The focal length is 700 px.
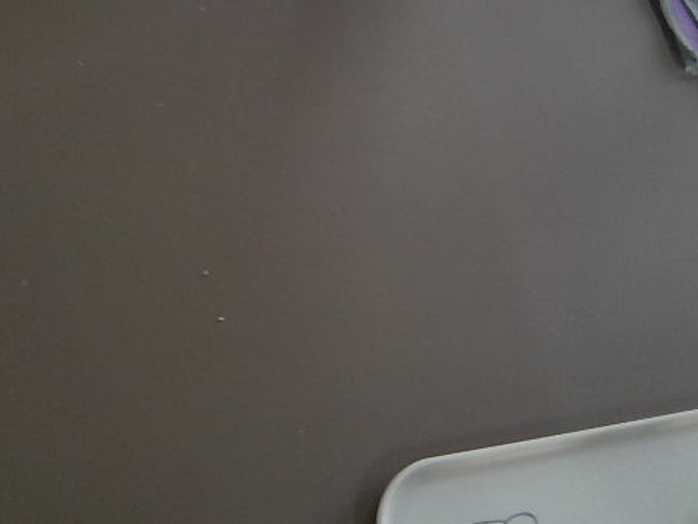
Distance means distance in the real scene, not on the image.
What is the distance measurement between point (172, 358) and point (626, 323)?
262mm

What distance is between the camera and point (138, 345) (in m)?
0.361

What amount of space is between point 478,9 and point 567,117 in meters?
0.091

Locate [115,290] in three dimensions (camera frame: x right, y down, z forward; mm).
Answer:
(-124, 15, 366)

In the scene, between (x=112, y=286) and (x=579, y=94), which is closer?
(x=112, y=286)

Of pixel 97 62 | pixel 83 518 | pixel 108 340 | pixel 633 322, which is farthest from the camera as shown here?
pixel 633 322

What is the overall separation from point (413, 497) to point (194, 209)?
0.193m

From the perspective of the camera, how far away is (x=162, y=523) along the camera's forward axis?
0.343m

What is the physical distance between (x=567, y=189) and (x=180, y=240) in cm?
23.7

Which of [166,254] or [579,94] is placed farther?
[579,94]

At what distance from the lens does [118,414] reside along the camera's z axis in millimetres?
351

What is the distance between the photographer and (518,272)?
421 mm

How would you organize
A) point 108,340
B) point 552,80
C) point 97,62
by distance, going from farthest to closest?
1. point 552,80
2. point 97,62
3. point 108,340

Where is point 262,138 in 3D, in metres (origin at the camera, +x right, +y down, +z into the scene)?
(-0.051, -0.072, 0.406)

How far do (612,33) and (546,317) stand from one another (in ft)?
0.677

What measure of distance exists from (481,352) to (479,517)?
0.086 metres

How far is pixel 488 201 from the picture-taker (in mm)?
428

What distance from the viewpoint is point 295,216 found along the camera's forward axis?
1.307 ft

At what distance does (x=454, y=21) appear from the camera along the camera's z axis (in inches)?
17.92

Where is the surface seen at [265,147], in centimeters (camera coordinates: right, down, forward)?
(-4.9, -6.7, 40.5)

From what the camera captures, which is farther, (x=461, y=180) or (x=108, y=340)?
(x=461, y=180)

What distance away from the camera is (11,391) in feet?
1.123

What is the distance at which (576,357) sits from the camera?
0.414m
